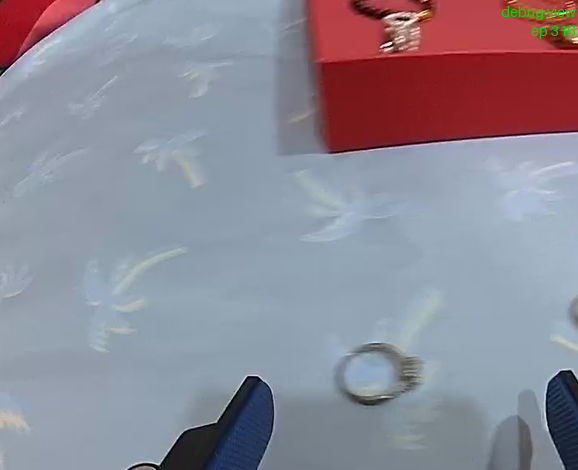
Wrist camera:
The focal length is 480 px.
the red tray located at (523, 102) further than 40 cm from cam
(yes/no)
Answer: No
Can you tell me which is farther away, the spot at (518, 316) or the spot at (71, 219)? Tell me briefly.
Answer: The spot at (71, 219) is the more distant one.
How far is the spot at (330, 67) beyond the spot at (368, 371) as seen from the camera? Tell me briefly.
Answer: Just about 5.0 cm.
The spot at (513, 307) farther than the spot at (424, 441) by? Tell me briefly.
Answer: By about 2.5 cm.
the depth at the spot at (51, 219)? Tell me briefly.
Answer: Roughly 22.3 cm from the viewpoint.
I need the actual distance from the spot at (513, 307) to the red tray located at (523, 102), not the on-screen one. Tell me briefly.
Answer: Roughly 10.8 cm in a straight line.
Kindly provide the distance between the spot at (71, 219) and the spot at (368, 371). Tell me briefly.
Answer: 16.2 cm or so.
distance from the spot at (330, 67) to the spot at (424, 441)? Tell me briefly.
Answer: It comes to 14.6 cm.
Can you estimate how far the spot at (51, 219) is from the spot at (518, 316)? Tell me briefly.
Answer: Somewhere around 21.7 cm.
